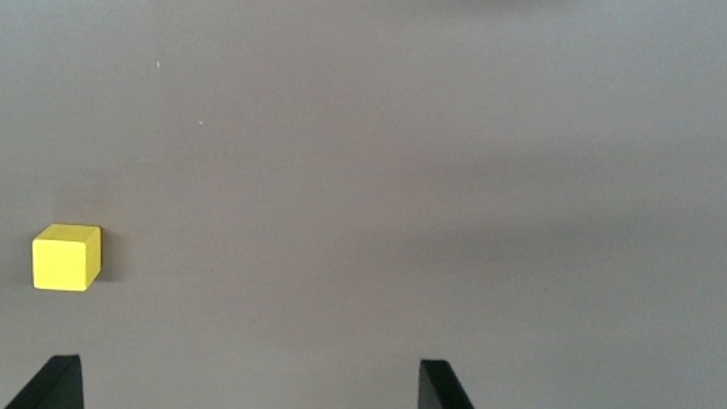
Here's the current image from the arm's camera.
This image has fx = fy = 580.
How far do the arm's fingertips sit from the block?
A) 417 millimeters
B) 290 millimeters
A
